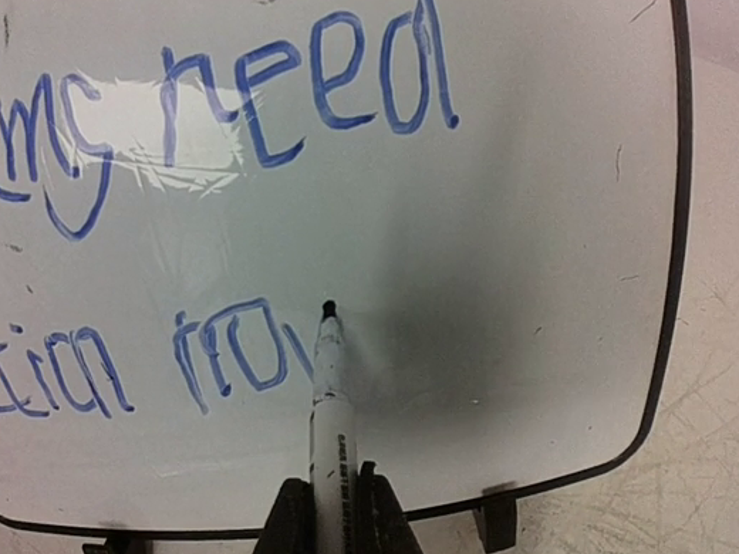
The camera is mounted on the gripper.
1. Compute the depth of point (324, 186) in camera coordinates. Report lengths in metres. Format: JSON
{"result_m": 0.120}
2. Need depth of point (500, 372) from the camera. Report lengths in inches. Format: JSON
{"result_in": 5.8}
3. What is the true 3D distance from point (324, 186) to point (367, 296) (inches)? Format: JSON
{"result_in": 1.3}
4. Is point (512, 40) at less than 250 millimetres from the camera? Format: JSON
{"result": true}
